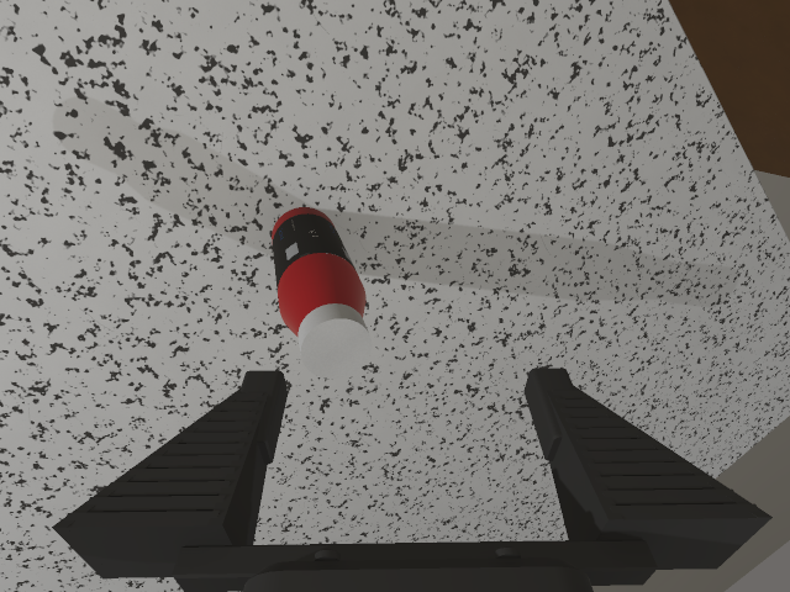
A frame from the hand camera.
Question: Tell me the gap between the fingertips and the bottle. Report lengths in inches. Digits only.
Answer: 3.2

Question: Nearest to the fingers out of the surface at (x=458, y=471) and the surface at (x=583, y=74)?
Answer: surface at (x=583, y=74)

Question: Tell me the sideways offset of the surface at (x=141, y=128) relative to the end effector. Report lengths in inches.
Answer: left: 5.6

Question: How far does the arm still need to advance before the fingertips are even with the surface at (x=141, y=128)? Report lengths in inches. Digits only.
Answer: 6.6

